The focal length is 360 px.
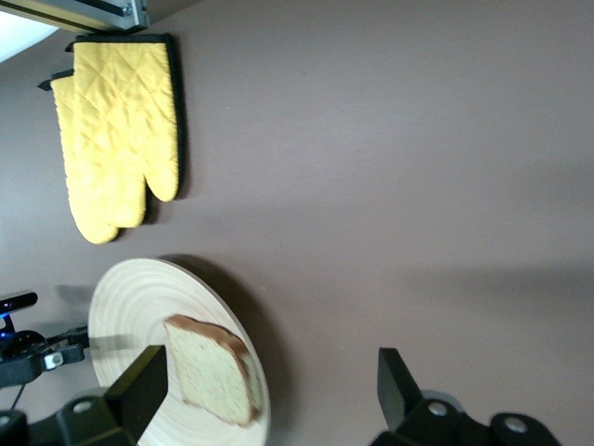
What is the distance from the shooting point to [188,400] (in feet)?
1.46

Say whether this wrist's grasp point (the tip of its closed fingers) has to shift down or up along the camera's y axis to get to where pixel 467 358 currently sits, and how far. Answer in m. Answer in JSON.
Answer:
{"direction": "down", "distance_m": 0.056}

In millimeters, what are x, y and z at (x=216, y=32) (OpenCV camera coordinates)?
(-85, -197, 365)

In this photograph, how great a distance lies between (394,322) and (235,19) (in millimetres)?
331

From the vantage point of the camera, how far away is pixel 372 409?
0.36 meters

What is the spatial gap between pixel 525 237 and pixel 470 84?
12.4 centimetres

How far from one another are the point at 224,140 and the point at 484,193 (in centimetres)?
25.7

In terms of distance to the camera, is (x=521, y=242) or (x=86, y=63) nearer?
(x=521, y=242)

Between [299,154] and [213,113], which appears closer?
[299,154]

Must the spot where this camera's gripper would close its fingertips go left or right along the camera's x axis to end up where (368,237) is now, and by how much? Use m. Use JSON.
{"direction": "right", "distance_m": 0.074}

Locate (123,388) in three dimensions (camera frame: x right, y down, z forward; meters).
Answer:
(-0.057, 0.053, 0.115)

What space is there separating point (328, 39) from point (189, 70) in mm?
163

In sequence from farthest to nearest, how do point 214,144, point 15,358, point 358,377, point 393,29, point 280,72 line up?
point 15,358
point 214,144
point 358,377
point 280,72
point 393,29

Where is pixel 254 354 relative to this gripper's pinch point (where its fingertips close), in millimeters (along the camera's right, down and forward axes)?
(-35, 75, 207)

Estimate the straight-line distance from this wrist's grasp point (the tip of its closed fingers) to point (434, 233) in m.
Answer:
0.19

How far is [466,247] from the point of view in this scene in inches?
11.54

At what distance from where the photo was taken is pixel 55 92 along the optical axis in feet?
1.56

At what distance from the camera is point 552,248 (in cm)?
26.5

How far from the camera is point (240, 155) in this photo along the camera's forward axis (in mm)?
379

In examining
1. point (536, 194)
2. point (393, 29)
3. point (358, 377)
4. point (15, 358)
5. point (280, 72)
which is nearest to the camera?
point (536, 194)

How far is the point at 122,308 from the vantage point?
0.48 metres

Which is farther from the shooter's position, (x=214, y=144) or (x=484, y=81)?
(x=214, y=144)

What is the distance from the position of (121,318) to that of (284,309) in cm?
25.1

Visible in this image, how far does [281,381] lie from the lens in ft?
1.35

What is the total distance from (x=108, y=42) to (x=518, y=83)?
41.6 centimetres

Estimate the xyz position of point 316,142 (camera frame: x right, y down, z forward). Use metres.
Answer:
(0.015, -0.077, 0.337)

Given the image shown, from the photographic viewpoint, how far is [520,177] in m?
0.27
